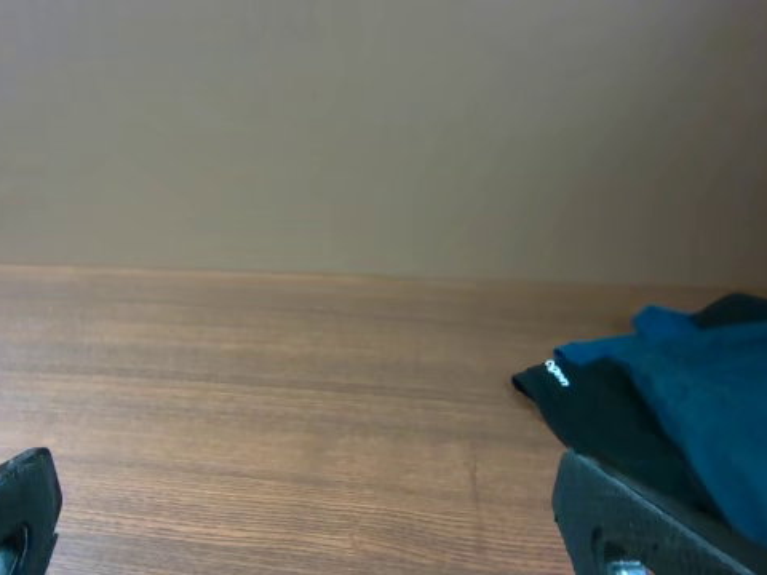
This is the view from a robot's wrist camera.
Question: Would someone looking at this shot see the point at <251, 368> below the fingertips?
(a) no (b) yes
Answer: (a)

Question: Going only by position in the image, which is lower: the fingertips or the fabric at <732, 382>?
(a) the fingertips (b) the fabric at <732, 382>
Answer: (a)

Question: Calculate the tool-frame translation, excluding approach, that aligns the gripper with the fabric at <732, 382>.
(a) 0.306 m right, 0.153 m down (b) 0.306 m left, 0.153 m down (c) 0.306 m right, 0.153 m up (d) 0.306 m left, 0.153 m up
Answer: (a)

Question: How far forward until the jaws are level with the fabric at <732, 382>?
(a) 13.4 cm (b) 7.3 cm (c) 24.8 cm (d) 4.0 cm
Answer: (c)

